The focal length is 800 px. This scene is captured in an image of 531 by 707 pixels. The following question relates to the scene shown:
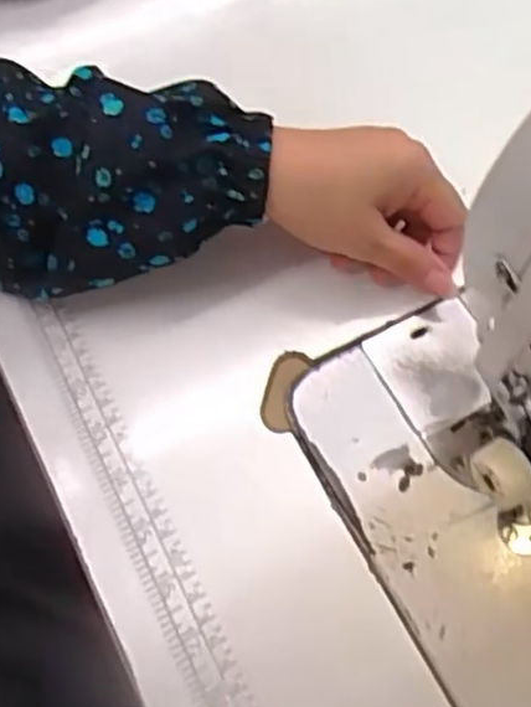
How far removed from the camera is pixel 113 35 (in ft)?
1.723

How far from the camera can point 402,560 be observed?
375 millimetres

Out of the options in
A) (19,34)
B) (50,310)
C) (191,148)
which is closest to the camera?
(191,148)

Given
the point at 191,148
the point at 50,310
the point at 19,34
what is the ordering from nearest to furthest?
the point at 191,148 < the point at 50,310 < the point at 19,34

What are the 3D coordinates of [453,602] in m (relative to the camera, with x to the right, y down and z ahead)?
(0.084, 0.109, 0.369)

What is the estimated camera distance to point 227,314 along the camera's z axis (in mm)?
423

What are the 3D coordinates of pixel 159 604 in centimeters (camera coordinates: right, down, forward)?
(-4.5, 10.6, 36.0)

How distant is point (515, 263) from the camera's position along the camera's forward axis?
261 mm

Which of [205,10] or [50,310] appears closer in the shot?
[50,310]

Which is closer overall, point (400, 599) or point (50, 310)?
point (400, 599)

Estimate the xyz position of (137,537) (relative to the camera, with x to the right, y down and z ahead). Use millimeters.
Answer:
(-57, 81, 371)

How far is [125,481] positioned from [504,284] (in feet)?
0.660

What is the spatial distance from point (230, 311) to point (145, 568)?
13.4cm

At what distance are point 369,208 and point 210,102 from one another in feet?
0.309

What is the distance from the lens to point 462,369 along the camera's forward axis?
418 mm

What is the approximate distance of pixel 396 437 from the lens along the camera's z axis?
0.398 metres

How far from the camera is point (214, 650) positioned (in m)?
0.354

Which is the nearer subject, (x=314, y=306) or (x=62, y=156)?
(x=62, y=156)

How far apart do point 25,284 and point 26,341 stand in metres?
0.029

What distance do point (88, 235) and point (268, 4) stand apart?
0.265 m

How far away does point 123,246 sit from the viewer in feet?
1.235

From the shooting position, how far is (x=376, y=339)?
1.382 feet

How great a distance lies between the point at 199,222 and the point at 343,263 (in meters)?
0.094
